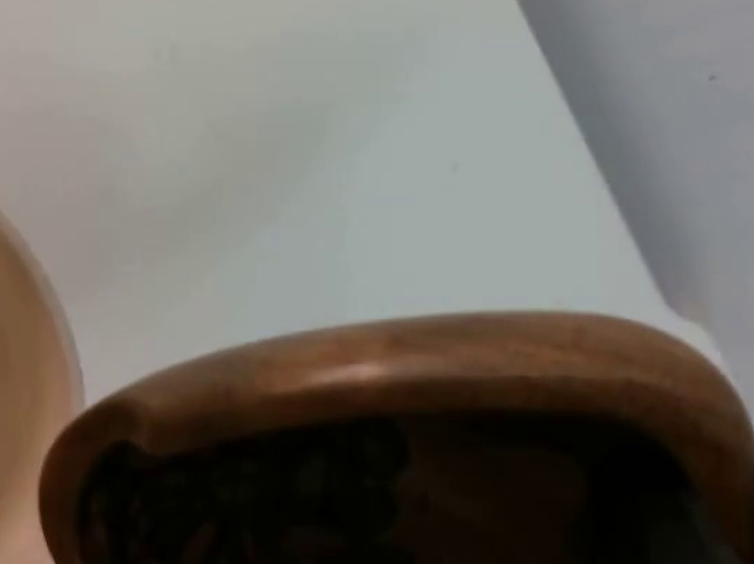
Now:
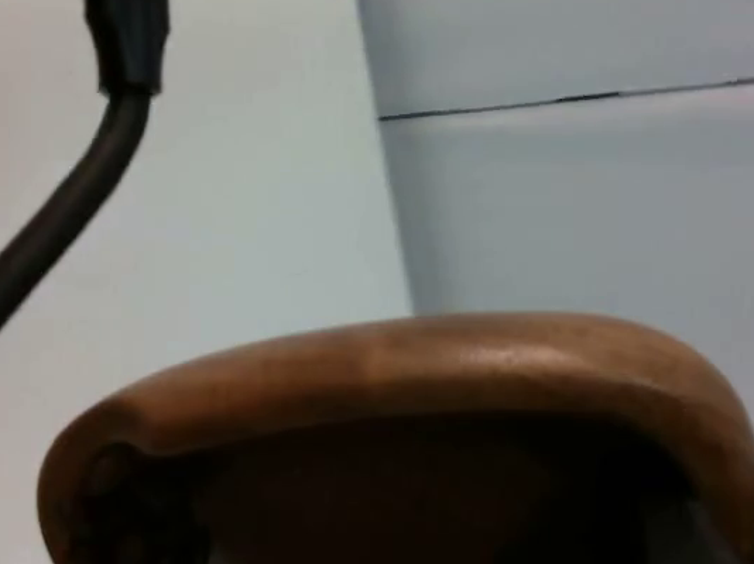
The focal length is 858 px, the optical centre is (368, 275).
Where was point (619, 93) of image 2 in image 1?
out of view
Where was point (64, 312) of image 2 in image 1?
[254, 283]
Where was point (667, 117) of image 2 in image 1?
out of view
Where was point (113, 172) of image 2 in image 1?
moved
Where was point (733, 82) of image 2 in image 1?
out of view
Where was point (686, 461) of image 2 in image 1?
on the gripper
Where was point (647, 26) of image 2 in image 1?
out of view
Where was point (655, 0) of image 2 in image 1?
out of view
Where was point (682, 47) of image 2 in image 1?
out of view
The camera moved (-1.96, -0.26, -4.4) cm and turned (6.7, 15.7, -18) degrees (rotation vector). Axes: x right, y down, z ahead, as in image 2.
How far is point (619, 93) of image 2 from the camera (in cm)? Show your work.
Same point in image 1: out of view, so can't triangulate
Depth by eye: about 51.5 cm
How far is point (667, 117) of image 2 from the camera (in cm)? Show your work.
Same point in image 1: out of view, so can't triangulate
Depth by eye: about 50.1 cm
